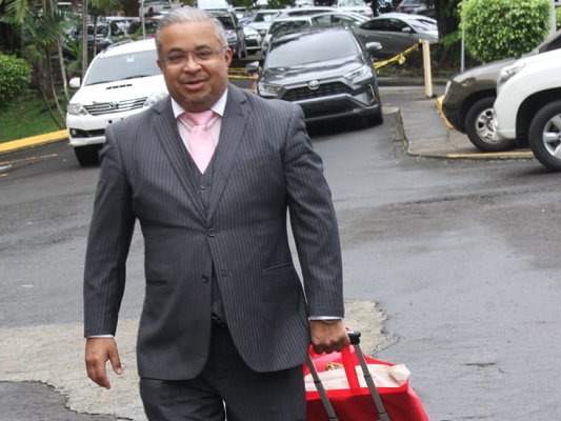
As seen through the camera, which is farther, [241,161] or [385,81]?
[385,81]

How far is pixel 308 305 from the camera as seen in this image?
4.20 meters

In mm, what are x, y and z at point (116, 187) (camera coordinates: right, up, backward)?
(-496, 68, -4255)

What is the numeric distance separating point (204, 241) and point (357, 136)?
17.3 m

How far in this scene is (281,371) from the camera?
4176 millimetres

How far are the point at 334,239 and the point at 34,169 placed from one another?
17875 millimetres

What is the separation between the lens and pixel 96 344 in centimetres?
429

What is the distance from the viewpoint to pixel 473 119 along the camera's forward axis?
1719 cm

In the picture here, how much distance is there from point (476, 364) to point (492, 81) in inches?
393

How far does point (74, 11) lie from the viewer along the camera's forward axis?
3107cm

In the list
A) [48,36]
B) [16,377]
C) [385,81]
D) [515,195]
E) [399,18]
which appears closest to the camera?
[16,377]

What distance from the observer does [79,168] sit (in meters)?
21.1

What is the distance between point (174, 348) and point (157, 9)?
50.0 meters

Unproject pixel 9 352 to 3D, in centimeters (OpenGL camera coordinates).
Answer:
(-166, -87, -864)

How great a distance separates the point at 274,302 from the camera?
4191 millimetres

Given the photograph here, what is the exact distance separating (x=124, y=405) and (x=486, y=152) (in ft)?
36.0

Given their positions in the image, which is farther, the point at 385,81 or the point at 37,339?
the point at 385,81

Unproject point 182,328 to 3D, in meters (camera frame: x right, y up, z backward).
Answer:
(-0.29, -0.35, -4.14)

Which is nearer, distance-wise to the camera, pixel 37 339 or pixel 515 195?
pixel 37 339

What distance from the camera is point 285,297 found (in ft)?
13.9

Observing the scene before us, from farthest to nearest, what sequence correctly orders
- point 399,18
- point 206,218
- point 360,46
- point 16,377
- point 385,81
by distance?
point 399,18 > point 385,81 > point 360,46 > point 16,377 > point 206,218

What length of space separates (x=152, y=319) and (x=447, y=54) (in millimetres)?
30277

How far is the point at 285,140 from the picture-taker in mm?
4227
